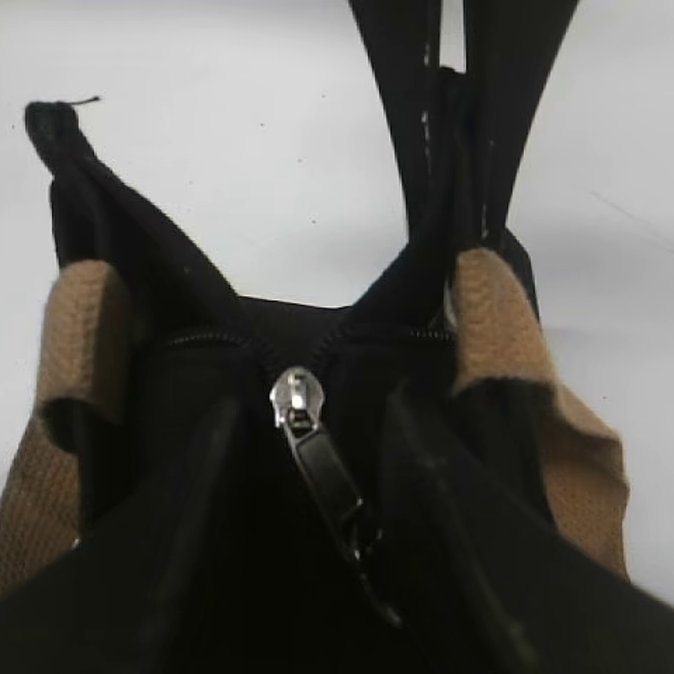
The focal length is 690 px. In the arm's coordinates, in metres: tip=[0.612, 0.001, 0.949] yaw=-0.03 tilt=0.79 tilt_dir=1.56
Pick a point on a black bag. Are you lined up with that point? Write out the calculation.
Black bag: pixel (382, 530)
Where the gripper would land if lowered straight down: (315, 456)
Gap right in the image: about 0.011 m
Gap up in the image: about -0.013 m
Image right, in the arm's axes = (cos(yaw), sin(yaw)) = (cos(-0.03), sin(-0.03)) = (1.000, -0.030)
Image up, in the arm's axes = (-sin(yaw), cos(yaw)) = (0.030, 1.000)
Move = gap right * image right + gap up * image up = 0.011 * (1.000, -0.030) + (-0.013) * (0.030, 1.000) = (0.011, -0.013) m
New position = tip + move = (0.612, 0.001) + (0.011, -0.013) = (0.623, -0.012) m
Distance to move = sqrt(0.011^2 + (-0.013)^2) = 0.017 m
Lined up (within 0.02 m)? 0.017 < 0.02, so yes
